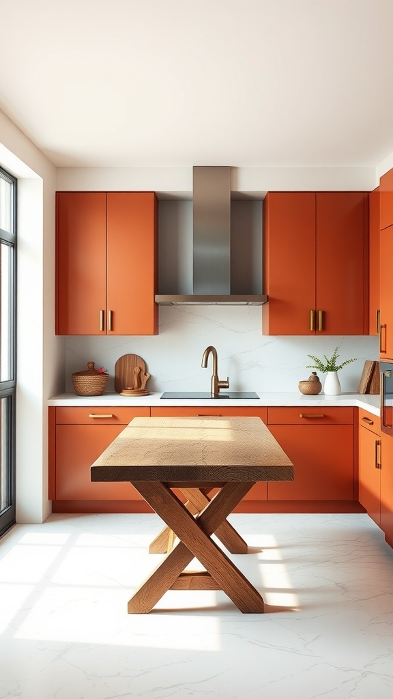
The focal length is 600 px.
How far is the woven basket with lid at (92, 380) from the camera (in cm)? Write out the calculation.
Edge pixels: (71, 378), (108, 378)
Real size ~ 28.9 cm
Size in pixels = 108 - 71 = 37 px
Distance = focal length * real size / size in pixels = 600 * 28.9 / 37 = 468.6 cm
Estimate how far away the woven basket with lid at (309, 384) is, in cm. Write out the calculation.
Edge pixels: (298, 384), (321, 384)
Real size ~ 18.3 cm
Size in pixels = 321 - 298 = 23 px
Distance = focal length * real size / size in pixels = 600 * 18.3 / 23 = 477.4 cm
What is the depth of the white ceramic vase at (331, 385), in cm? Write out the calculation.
Edge pixels: (332, 371), (332, 396)
Real size ~ 19.1 cm
Size in pixels = 396 - 371 = 25 px
Distance = focal length * real size / size in pixels = 600 * 19.1 / 25 = 458.4 cm
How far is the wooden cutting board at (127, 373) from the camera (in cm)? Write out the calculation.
Edge pixels: (130, 353), (130, 387)
Real size ~ 28.3 cm
Size in pixels = 387 - 353 = 34 px
Distance = focal length * real size / size in pixels = 600 * 28.3 / 34 = 499.4 cm
